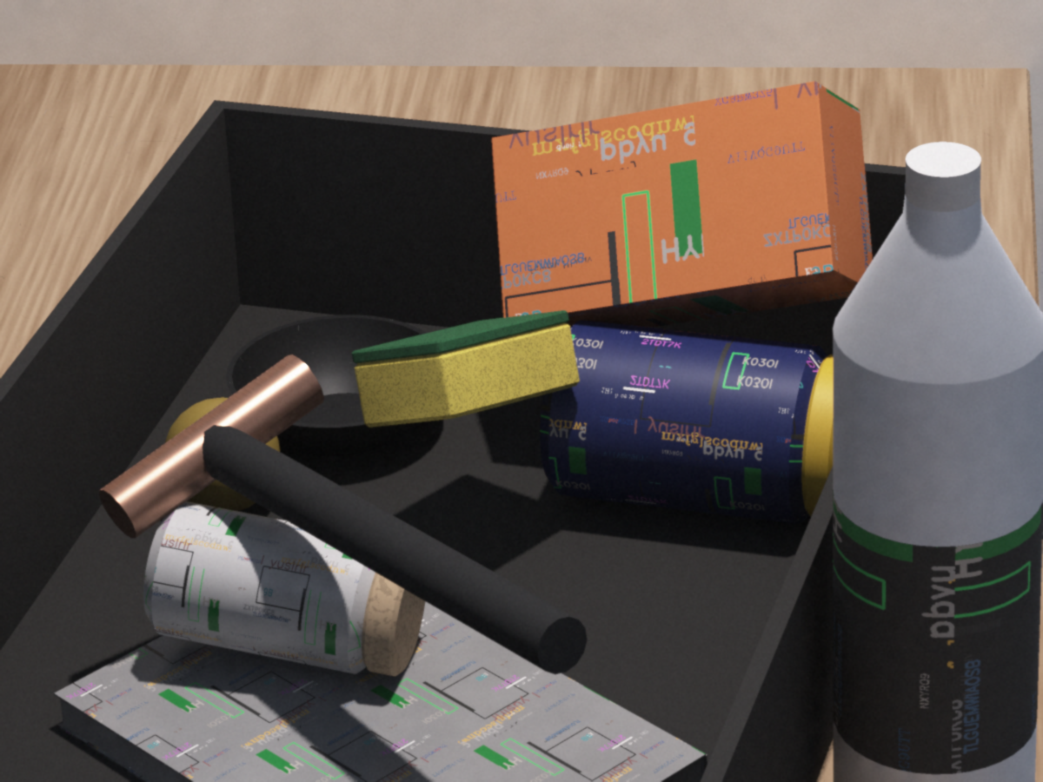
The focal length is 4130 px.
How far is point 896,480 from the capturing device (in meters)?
1.682

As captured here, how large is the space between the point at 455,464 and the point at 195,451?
22.5cm

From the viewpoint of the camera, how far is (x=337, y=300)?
2183mm

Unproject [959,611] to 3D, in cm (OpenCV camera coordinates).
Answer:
(18.1, 9.1, 170.9)

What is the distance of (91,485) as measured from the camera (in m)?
2.017

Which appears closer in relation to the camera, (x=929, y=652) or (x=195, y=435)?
(x=929, y=652)

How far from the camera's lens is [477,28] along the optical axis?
2.433 meters

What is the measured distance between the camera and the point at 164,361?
82.60 inches

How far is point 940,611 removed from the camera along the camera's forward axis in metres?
1.709

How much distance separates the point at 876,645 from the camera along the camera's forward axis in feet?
5.674

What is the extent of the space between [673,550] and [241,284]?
1.109 ft

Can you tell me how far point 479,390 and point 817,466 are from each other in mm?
167

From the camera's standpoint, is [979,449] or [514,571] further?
[514,571]

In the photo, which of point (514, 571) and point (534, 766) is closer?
point (534, 766)

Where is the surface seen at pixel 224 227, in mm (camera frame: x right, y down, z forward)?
(-156, -86, 2164)

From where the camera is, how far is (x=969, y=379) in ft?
5.425

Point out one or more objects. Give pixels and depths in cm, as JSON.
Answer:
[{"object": "bottle", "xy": [937, 496], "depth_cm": 168.0}, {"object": "jar", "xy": [275, 593], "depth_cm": 183.4}]

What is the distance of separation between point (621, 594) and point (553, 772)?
0.560 ft
